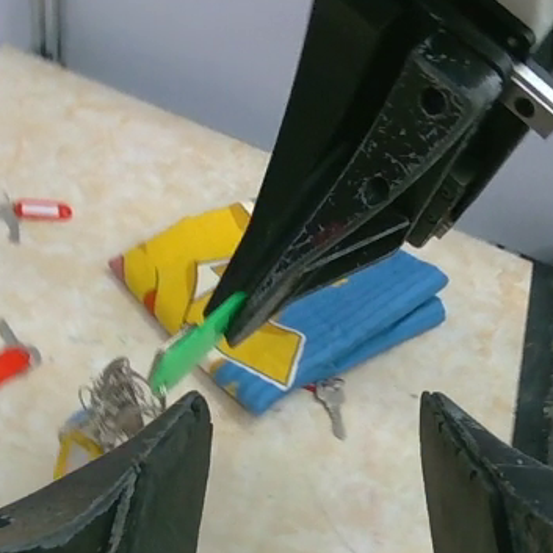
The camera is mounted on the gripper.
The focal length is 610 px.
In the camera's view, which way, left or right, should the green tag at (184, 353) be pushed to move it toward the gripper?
Right.
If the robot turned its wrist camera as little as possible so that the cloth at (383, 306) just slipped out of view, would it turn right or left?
Left.
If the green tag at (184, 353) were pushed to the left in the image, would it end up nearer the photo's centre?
No.
